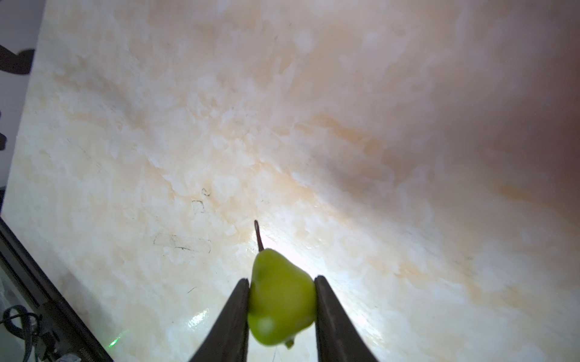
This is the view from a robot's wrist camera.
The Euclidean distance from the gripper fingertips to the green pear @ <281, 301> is 0.6 inches.
